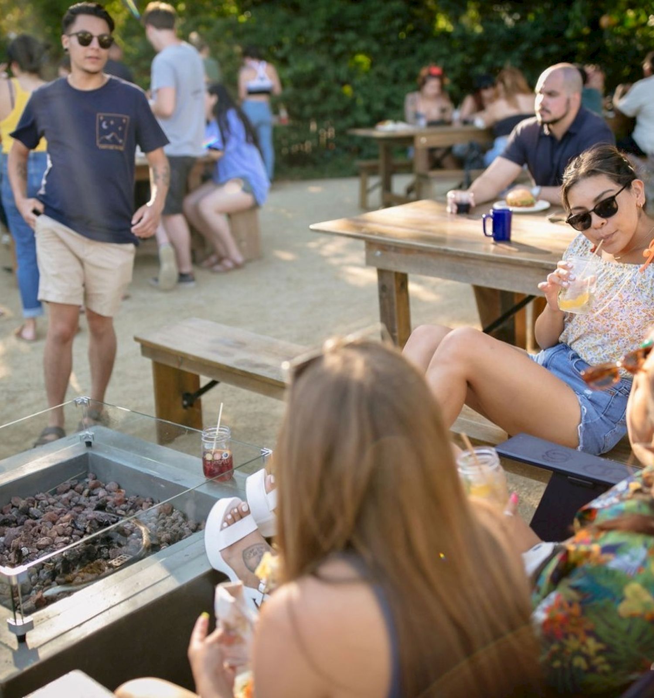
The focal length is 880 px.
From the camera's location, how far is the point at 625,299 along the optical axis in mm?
2777

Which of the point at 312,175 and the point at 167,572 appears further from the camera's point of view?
the point at 312,175

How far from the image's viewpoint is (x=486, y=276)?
3701 mm

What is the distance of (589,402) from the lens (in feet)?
8.84

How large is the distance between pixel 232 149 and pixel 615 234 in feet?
15.6

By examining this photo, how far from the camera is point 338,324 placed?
5668 mm

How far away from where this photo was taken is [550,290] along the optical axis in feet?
9.20

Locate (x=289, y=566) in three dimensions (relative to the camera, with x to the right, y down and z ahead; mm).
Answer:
(-56, 328, 1323)

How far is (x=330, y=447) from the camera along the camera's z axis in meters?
1.24

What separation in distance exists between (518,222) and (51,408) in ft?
7.42

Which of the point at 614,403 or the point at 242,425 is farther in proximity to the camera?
the point at 242,425

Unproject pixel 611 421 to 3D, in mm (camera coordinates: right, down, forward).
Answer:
(857, 217, 2645)

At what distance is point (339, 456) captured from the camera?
123cm

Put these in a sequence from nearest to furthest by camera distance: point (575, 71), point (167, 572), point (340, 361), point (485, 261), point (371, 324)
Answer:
point (340, 361) < point (167, 572) < point (485, 261) < point (575, 71) < point (371, 324)

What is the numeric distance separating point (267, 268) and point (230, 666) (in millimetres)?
5727

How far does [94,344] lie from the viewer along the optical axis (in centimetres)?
398

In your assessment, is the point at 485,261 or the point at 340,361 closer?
the point at 340,361

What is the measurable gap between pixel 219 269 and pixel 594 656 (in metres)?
5.93

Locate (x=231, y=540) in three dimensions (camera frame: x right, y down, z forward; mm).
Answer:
(-249, 499, 2293)

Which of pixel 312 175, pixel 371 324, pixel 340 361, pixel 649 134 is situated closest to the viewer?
pixel 340 361

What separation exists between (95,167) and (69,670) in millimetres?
2346

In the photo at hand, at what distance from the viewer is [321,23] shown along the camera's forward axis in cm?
1323

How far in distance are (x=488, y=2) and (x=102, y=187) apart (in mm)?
11338
